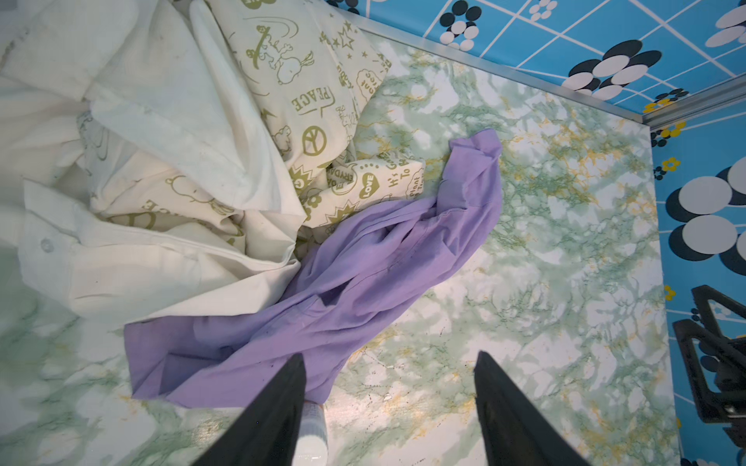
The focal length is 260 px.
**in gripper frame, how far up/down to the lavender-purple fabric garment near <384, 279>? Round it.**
Shift 5 inches down.

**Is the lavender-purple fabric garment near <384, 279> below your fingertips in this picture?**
No.

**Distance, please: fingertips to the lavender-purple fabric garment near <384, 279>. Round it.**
Close to 9 inches.

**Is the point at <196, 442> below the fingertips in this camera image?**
Yes.

